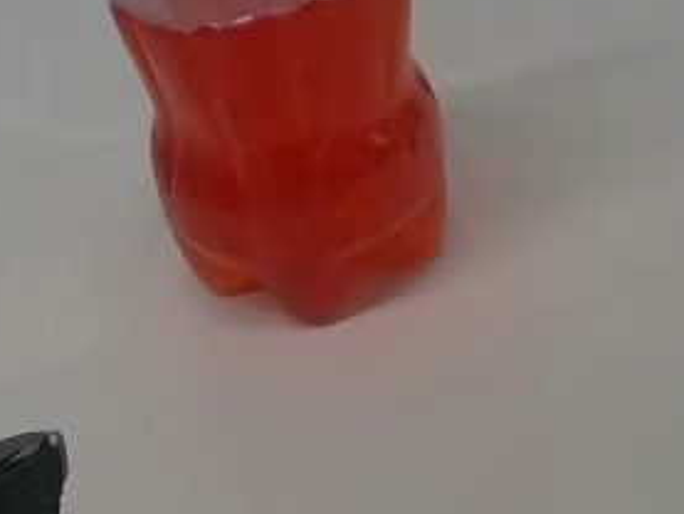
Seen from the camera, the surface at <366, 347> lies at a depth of 216 mm.
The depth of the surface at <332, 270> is 207 mm.
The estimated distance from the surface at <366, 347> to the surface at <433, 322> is 16 mm.
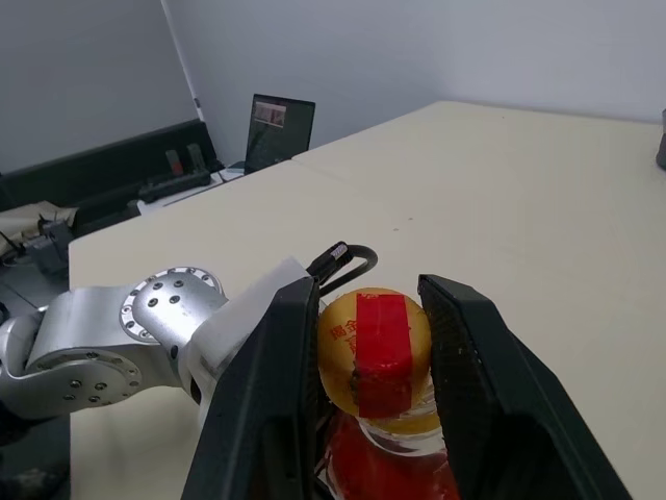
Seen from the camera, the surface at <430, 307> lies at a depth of 89 mm.
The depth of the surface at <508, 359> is 65 mm.
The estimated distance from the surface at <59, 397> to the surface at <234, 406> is 229 mm.
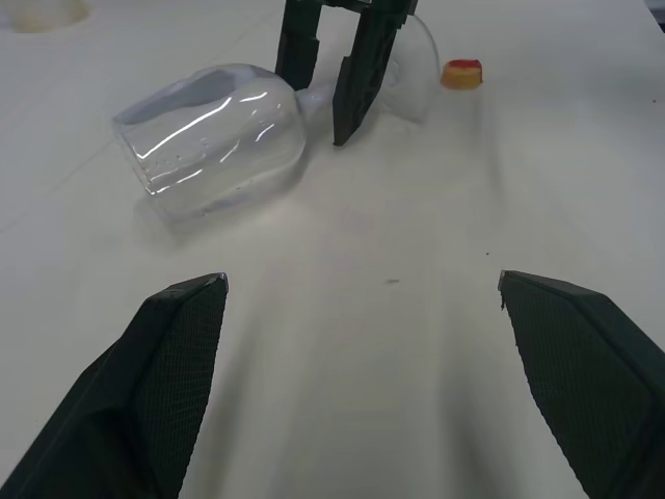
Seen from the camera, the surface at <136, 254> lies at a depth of 220 mm.
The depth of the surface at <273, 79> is 218 mm.
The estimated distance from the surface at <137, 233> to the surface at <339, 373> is 144 mm.
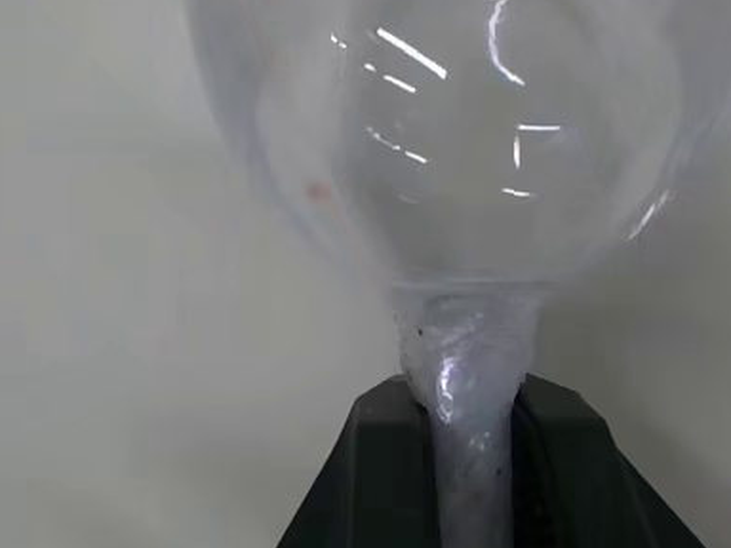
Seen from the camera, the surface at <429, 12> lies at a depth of 113 mm.
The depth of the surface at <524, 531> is 74 mm.
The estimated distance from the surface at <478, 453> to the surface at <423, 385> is 9 mm.
